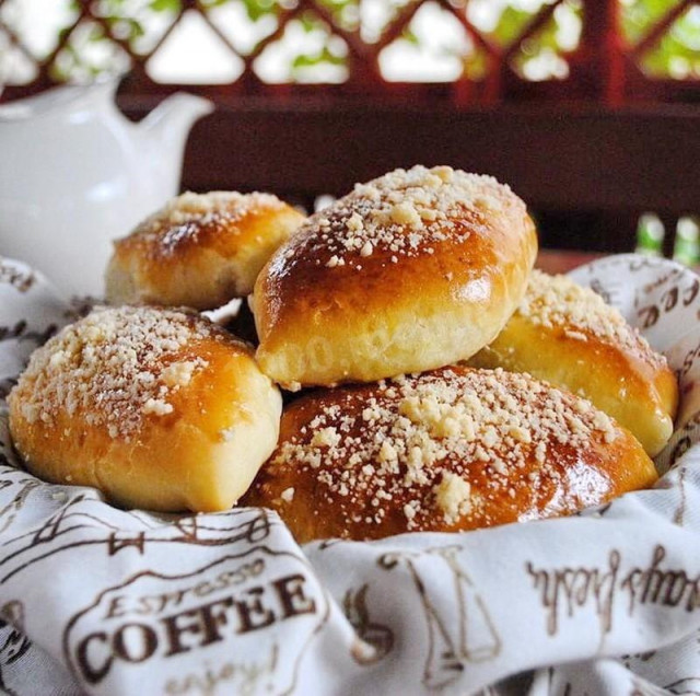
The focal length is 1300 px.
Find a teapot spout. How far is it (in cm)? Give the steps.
Position in the image: (172, 132)
Edge pixels: (161, 180), (185, 92)
Apparent span = √((185 - 161)² + (180 - 92)²) = 91 px
Physical span ≈ 4.3 cm
Distance = focal length × physical span / apparent span = 1300 × 4.3 / 91 = 61.4 cm
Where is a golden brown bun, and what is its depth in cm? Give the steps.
Position in the image: (442, 455)
Edge pixels: (258, 475), (639, 445)
Apparent span = √((639 - 258)² + (475 - 445)²) = 382 px
Physical span ≈ 10.4 cm
Distance = focal length × physical span / apparent span = 1300 × 10.4 / 382 = 35.4 cm
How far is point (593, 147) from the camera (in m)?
0.80
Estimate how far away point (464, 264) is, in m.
0.37
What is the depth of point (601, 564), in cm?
32.1
